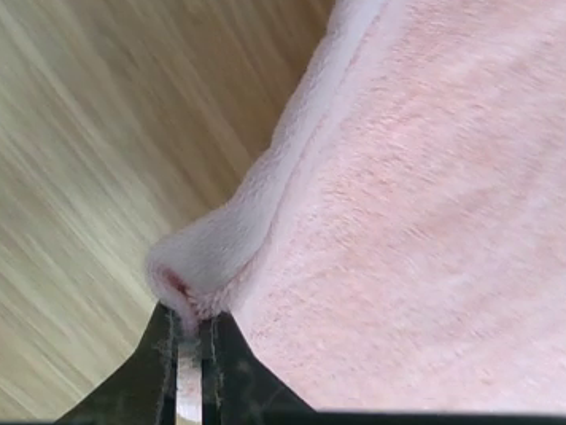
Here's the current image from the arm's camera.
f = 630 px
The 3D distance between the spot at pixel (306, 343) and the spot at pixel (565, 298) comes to 3.9 in.
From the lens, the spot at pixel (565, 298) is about 9.4 in away.
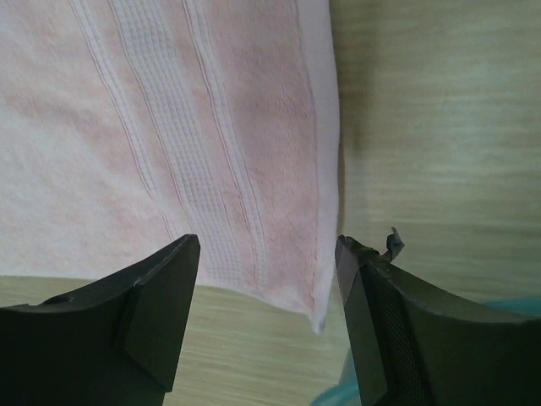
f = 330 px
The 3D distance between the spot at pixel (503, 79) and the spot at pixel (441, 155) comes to 1.7 in.
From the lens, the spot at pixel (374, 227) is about 8.0 in away.
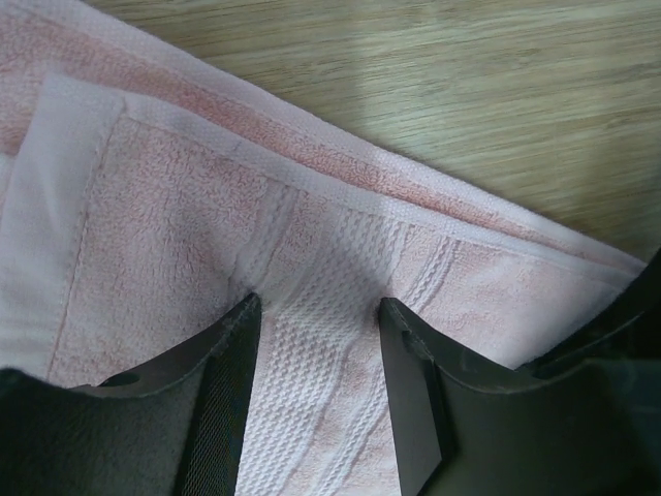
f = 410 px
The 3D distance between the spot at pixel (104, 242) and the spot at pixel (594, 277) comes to 7.7 in.
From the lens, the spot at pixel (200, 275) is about 5.4 in away.
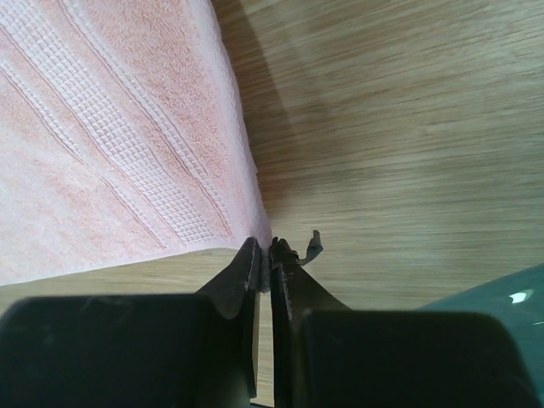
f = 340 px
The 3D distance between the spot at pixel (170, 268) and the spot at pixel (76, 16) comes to 6.2 in.
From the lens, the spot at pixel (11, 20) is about 5.4 in away.
